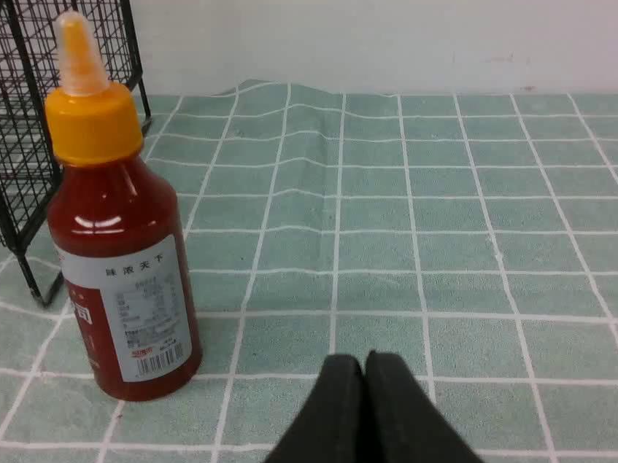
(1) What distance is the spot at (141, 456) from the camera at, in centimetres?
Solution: The spot at (141, 456) appears at a camera distance of 28.4 cm.
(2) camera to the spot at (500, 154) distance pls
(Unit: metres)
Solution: Measured from the camera, the spot at (500, 154) is 0.482 m away.
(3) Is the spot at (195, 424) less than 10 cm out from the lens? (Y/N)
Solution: N
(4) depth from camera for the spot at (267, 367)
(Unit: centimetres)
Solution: The camera is separated from the spot at (267, 367) by 32.0 cm.
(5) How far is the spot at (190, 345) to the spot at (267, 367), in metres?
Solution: Taking depth into account, the spot at (190, 345) and the spot at (267, 367) are 0.039 m apart.
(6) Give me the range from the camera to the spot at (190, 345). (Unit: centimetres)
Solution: Looking through the camera, the spot at (190, 345) is about 30.7 cm away.
